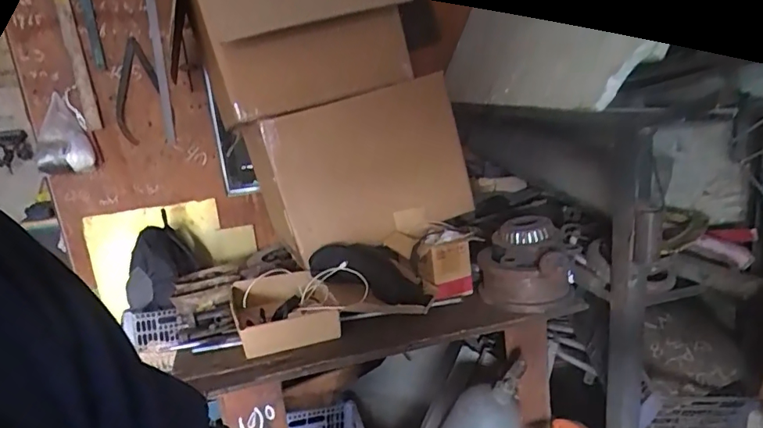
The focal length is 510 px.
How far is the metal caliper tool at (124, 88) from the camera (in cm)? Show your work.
Opposite edges: (142, 48), (126, 139)
Actual size parallel to the image plane ≈ 31.4 cm
Size in the image = √((142 - 126)² + (139 - 48)²) = 92 px
Distance = focal length · actual size / size in the image = 510 · 31.4 / 92 = 174.1 cm
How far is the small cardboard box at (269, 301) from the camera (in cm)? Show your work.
Opposite edges: (238, 336), (339, 311)
Actual size parallel to the image plane ≈ 24.6 cm
Size in the image = √((339 - 238)² + (336 - 311)²) = 104 px
Distance = focal length · actual size / size in the image = 510 · 24.6 / 104 = 120.6 cm
